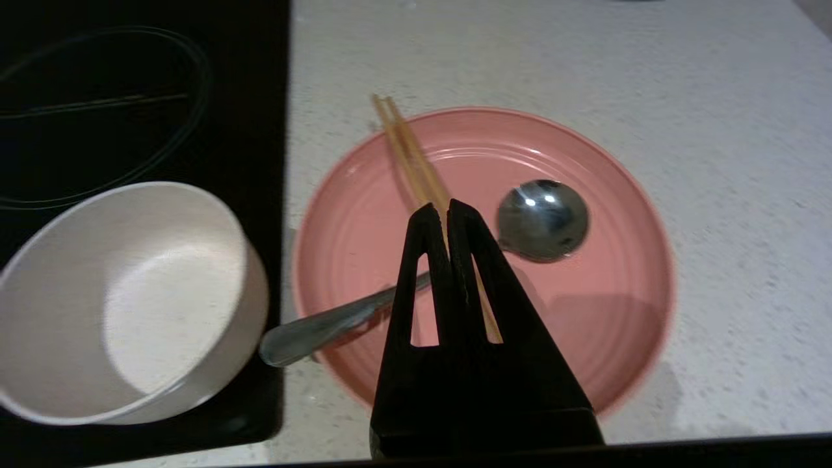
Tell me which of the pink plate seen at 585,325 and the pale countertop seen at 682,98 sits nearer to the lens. The nearer one is the pink plate.
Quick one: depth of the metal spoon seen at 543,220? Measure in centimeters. Around 24.3 cm.
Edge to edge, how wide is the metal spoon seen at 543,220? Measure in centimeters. 5.2 cm wide.
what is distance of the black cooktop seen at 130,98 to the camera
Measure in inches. About 13.4 in from the camera.
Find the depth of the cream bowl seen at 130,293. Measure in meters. Depth: 0.245 m.
